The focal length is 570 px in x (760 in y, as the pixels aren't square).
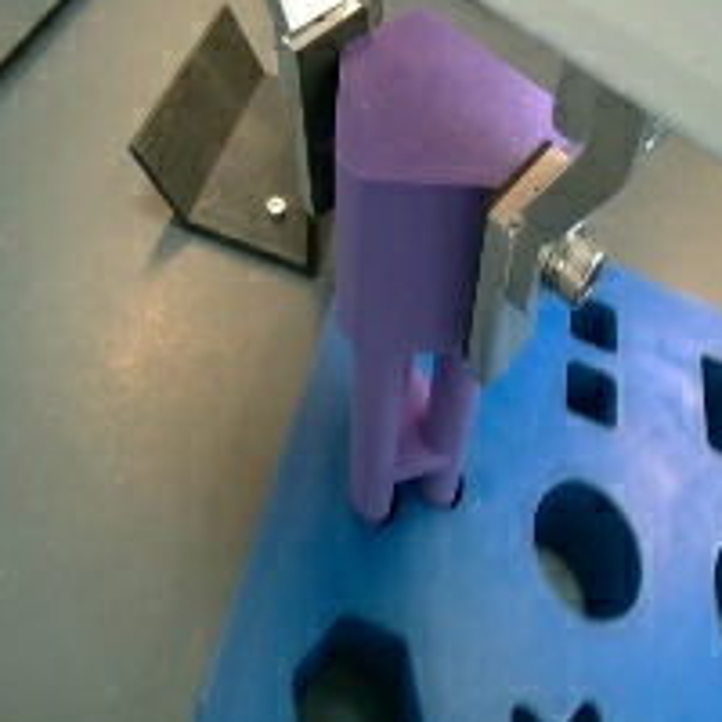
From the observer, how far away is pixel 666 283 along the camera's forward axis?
355mm

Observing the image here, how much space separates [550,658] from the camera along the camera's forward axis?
0.19m

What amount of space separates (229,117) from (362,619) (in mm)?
264

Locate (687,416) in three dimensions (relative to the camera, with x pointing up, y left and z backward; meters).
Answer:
(-0.019, -0.146, -0.244)

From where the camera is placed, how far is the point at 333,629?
188 millimetres

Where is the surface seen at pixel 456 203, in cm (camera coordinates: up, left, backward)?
(2.5, -2.0, -11.7)

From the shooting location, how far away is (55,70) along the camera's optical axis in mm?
378

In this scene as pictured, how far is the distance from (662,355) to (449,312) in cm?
17.4

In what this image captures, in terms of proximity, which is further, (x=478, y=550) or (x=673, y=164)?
(x=673, y=164)

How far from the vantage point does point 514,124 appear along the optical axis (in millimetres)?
125

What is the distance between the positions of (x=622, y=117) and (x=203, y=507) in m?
0.21

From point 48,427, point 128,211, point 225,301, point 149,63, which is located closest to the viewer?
point 48,427

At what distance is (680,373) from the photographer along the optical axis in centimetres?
25.5

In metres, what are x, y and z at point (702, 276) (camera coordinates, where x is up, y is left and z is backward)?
(0.042, -0.226, -0.363)

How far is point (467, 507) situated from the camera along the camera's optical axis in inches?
8.32

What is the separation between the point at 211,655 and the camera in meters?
0.23

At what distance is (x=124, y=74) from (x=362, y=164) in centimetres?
33.2

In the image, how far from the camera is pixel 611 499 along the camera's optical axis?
0.22m

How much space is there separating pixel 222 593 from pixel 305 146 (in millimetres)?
155

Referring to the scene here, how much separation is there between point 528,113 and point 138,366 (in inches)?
8.68

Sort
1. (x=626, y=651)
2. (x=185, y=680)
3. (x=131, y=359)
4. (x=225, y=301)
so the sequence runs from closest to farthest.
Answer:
(x=626, y=651) → (x=185, y=680) → (x=131, y=359) → (x=225, y=301)

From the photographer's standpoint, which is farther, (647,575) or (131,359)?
(131,359)

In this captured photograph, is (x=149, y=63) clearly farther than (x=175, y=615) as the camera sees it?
Yes
